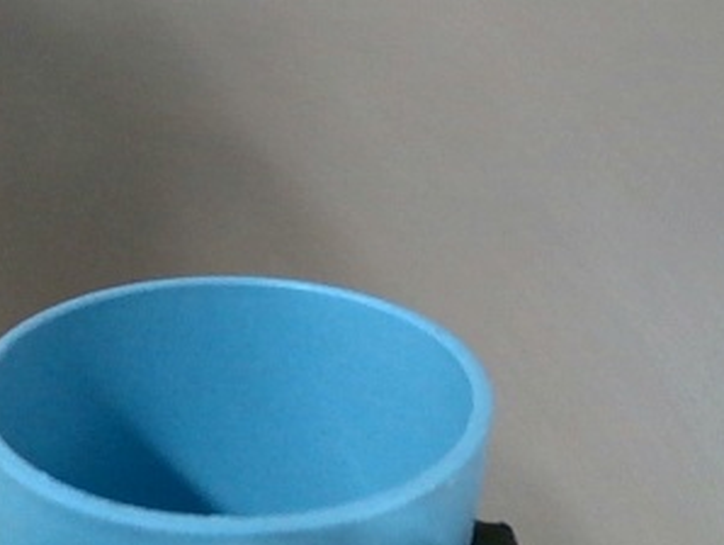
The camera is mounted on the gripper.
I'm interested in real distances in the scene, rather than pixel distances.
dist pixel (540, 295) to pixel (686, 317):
47 mm
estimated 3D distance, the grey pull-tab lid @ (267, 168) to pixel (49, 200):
Can't see any grey pull-tab lid
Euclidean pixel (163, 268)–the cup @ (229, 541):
221 mm
